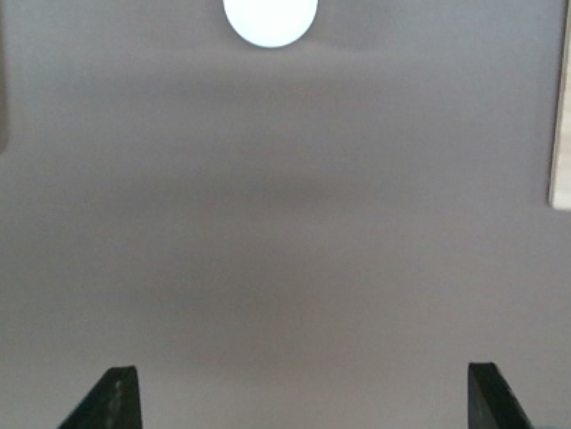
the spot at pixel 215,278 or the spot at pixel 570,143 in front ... the spot at pixel 570,143
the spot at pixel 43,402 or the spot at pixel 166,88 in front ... the spot at pixel 166,88
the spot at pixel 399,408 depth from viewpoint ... 61.5 cm
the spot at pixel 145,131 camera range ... 57.5 cm
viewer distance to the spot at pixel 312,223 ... 57.0 cm
